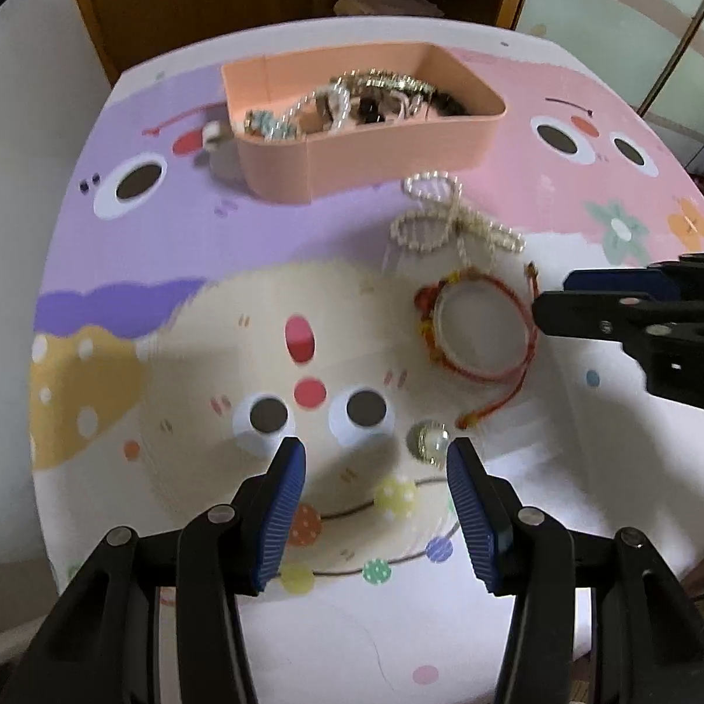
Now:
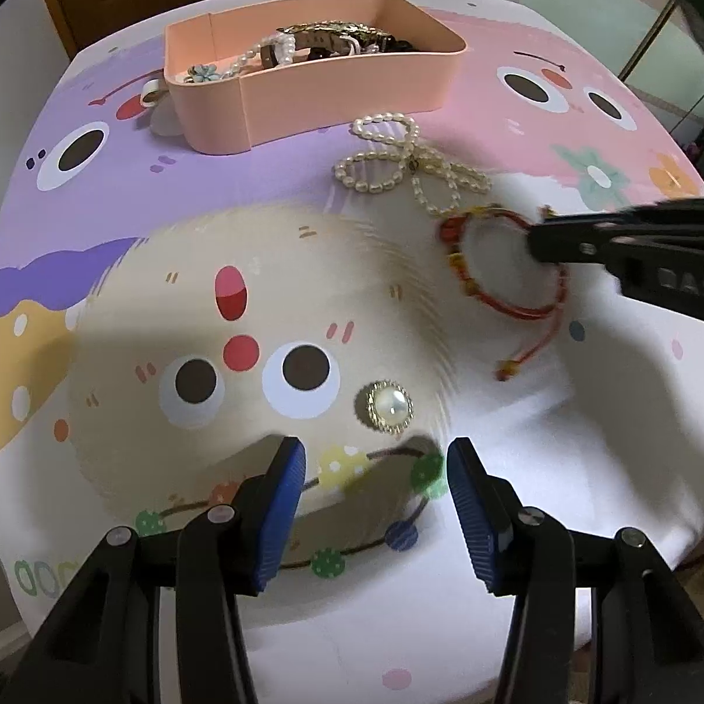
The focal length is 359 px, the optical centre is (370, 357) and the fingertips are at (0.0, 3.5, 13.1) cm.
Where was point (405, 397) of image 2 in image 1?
[447, 435]
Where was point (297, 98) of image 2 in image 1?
[356, 160]
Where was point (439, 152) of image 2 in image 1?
[481, 214]
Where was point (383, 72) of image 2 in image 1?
[433, 137]
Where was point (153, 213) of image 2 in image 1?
[220, 257]
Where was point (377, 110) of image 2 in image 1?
[425, 168]
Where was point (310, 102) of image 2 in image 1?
[367, 163]
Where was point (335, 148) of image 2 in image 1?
[388, 206]
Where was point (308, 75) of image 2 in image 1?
[367, 141]
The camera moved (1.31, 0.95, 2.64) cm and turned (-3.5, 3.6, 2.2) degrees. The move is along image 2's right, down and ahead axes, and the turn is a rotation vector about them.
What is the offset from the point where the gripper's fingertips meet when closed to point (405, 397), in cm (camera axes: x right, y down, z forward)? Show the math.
Match in image 1: (447, 435)
Lens distortion: too large to triangulate
Depth ≈ 13.6 cm
Right of the camera = (x - centre x) × depth / focal length = (405 - 370) × 13.6 / 359 = 1.3 cm
Down from the camera = (y - centre y) × depth / focal length = (397 - 357) × 13.6 / 359 = 1.5 cm
From the fingertips = (right, down, depth) - fingertips = (1.3, 1.5, 13.6) - (0.0, 3.5, 13.1) = (1.3, -2.0, 0.5) cm
Between the fingers? maybe
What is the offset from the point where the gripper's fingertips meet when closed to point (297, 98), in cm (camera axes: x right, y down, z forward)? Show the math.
Match in image 1: (356, 160)
Lens distortion: too large to triangulate
Depth ≈ 14.1 cm
Right of the camera ≈ -3.6 cm
Down from the camera ≈ -12.8 cm
From the fingertips = (right, down, depth) - fingertips = (-3.6, -12.8, 14.1) - (0.0, 3.5, 13.1) = (-3.6, -16.3, 1.0) cm
Between the fingers? no
